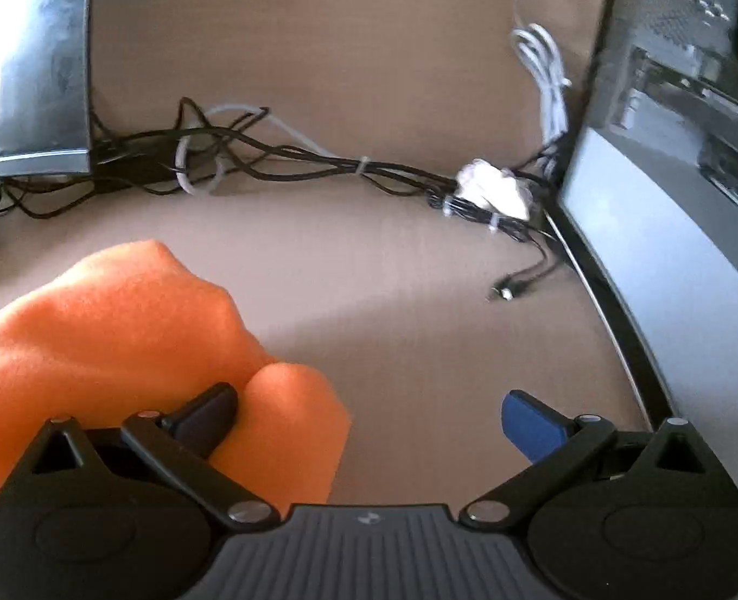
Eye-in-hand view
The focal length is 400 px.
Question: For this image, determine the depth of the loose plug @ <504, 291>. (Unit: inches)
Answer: ~11.8 in.

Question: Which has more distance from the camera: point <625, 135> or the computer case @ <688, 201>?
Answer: Point <625, 135>.

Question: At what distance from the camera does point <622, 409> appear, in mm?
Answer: ~229 mm.

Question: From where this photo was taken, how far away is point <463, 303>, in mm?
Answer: ~294 mm.

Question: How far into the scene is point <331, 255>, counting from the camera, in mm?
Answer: ~318 mm.

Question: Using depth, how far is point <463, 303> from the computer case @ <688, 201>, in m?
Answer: ~0.182 m.

